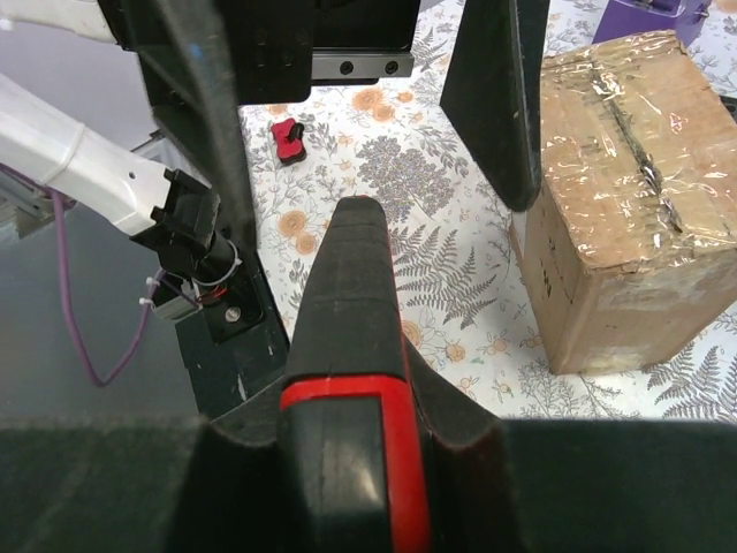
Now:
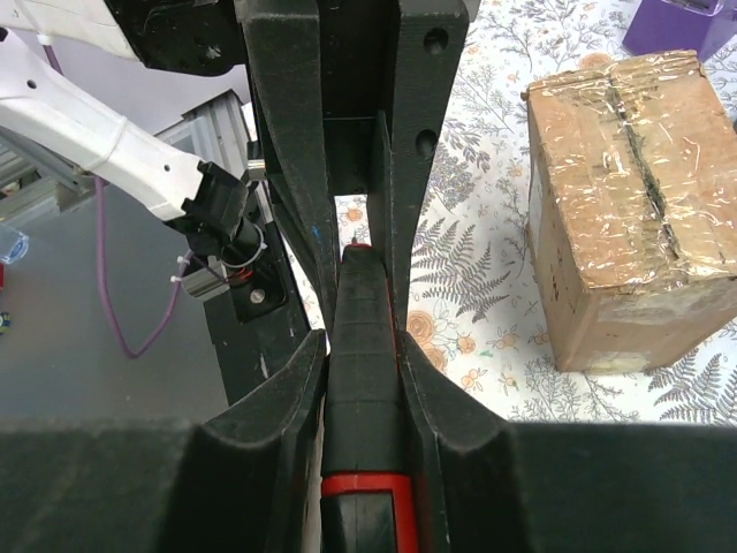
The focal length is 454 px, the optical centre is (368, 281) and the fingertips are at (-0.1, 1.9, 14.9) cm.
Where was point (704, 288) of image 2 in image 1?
[711, 262]
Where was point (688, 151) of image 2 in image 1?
[678, 126]
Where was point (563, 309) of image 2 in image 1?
[558, 303]
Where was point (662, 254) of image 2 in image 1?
[664, 228]
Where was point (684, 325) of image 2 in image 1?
[687, 310]
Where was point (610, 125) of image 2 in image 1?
[595, 105]
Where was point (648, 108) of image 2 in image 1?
[633, 87]
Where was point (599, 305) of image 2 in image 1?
[600, 289]
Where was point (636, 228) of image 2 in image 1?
[633, 205]
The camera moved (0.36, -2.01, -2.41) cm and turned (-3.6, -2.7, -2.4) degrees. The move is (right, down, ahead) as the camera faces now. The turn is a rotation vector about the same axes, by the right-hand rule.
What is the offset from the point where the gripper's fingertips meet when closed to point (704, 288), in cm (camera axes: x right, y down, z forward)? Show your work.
In image 1: (711, 262)
Lens distortion: small
With the camera's turn undone = (711, 262) rotated by (3.6, 2.7, 2.4) degrees = (748, 248)
Disparity in x = 748 - 704 = 44 px
Pixels from centre = 748 - 368 = 380 px
Depth = (focal length * move right - pixels from centre * move ahead) / disparity = (454 * 0.36 - 380 * (-2.41)) / 44 = (163.44 - (-915.8)) / 44 = 1079.24 / 44 = 24.5 cm
Right of the camera ~ 18.4 cm
Down from the camera ~ 0.4 cm
From the fingertips = (right, down, depth) - fingertips = (18.4, 0.4, 24.5) - (-0.1, 1.9, 14.9) = (18.5, -1.5, 9.6) cm
Between the fingers? no
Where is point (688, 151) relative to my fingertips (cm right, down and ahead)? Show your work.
In image 1: (678, 126)
Lens distortion: small
With the camera's turn undone = (678, 126) rotated by (3.6, 2.7, 2.4) degrees = (726, 102)
Disparity in y = 102 - 151 = -49 px
Pixels from centre = 102 - 281 = -179 px
Depth = (focal length * move down - pixels from centre * move ahead) / disparity = (454 * (-2.01) - (-179) * (-2.41)) / (-49) = (-912.54 - 431.39) / (-49) = -1343.93 / (-49) = 27.4 cm
Right of the camera ~ 19.6 cm
Down from the camera ~ -7.9 cm
From the fingertips = (right, down, depth) - fingertips = (19.6, -7.9, 27.4) - (-0.1, 1.9, 14.9) = (19.7, -9.8, 12.5) cm
Between the fingers? no
